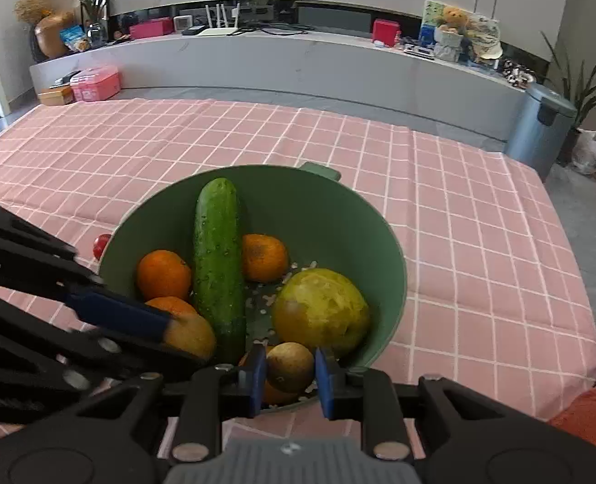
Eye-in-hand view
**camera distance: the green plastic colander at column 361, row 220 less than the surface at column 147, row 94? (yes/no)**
Yes

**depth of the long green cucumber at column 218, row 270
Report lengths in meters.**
0.220 m

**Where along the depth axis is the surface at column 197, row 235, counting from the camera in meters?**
0.230 m

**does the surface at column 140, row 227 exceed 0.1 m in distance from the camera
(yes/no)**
Yes

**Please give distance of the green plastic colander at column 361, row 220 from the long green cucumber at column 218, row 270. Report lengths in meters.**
0.107 m

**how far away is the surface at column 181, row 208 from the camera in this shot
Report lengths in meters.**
0.257 m

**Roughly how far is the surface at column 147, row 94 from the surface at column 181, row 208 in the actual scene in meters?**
1.800 m

